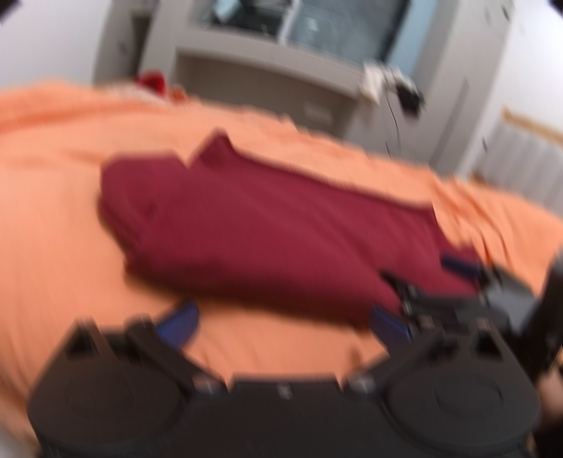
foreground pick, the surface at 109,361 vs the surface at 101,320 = the surface at 109,361
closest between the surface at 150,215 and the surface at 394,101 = the surface at 150,215
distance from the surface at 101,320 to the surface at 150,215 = 3 inches
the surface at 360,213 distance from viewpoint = 13 inches
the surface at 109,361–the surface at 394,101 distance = 78 inches
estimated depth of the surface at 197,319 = 5 inches
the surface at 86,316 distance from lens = 4 inches
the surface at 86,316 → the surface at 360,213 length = 12 inches
